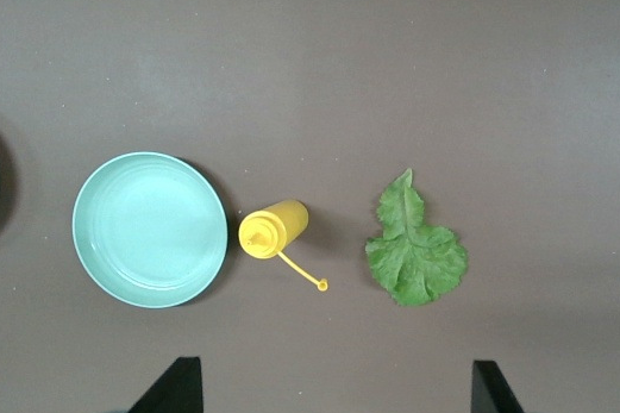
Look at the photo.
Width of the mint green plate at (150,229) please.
7.8 inches

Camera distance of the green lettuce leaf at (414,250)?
About 22.7 inches.

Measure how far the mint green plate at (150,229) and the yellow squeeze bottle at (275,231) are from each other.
My estimate is 9.6 inches.

